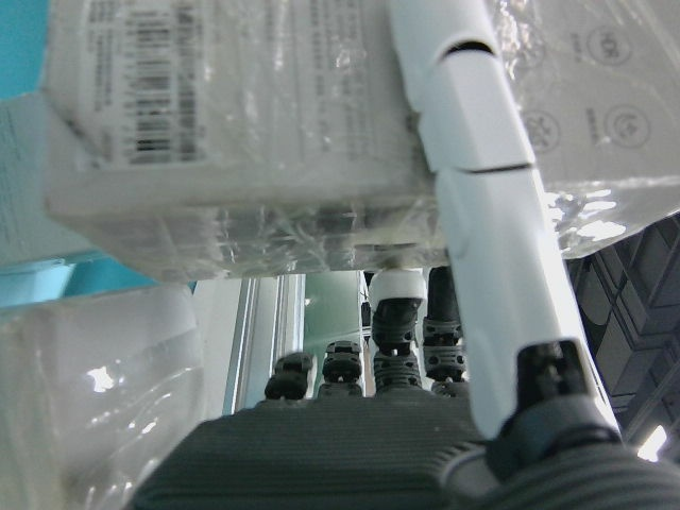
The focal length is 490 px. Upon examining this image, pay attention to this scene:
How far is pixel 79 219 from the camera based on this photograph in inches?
3.02

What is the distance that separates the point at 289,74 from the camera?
8.4 centimetres

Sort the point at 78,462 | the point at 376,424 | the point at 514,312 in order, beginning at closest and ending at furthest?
the point at 514,312, the point at 376,424, the point at 78,462

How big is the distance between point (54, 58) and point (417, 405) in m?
0.086

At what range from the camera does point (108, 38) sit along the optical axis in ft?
0.264

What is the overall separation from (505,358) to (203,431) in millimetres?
52

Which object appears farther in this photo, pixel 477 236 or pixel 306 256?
pixel 306 256

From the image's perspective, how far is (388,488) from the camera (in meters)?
0.071

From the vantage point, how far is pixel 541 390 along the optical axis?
0.213 ft

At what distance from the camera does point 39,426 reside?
137 millimetres

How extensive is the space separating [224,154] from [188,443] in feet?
0.158

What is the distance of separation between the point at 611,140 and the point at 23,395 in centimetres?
15.6

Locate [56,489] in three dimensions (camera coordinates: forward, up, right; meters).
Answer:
(0.140, -0.066, -0.081)

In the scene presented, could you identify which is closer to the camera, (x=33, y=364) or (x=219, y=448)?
(x=219, y=448)

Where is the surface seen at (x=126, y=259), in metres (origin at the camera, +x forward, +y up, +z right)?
(0.104, 0.000, -0.045)

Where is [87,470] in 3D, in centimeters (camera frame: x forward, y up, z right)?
(15.3, -6.6, -7.9)

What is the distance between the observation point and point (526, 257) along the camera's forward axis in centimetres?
6.8

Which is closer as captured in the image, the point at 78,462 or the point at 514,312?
the point at 514,312

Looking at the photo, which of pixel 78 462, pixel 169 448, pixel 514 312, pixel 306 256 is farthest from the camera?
pixel 169 448

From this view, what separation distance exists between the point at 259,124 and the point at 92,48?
1.16 inches

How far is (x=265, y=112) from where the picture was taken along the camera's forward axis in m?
0.082

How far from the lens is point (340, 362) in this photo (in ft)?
0.638

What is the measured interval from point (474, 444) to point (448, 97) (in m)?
0.054
